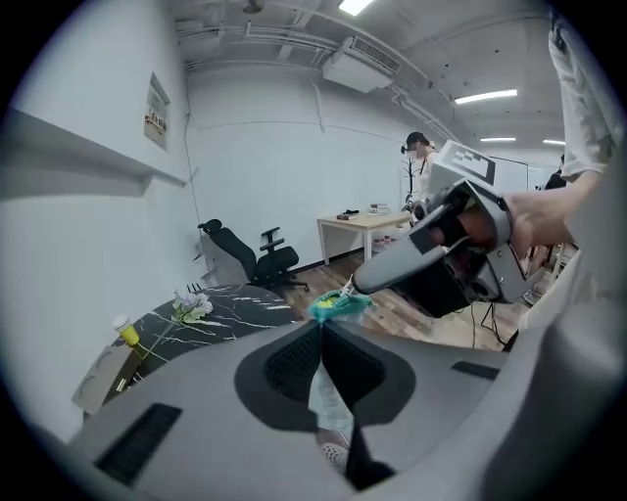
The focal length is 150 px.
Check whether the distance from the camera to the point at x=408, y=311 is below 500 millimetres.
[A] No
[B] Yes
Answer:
A
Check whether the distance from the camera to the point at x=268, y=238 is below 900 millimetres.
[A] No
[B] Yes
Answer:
A
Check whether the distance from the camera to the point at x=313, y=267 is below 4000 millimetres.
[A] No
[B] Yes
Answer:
B
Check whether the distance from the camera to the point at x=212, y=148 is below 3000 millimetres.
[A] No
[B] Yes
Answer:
B
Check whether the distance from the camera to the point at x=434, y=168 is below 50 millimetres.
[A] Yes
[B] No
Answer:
B
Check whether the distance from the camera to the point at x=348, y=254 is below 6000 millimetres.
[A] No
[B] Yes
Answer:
B
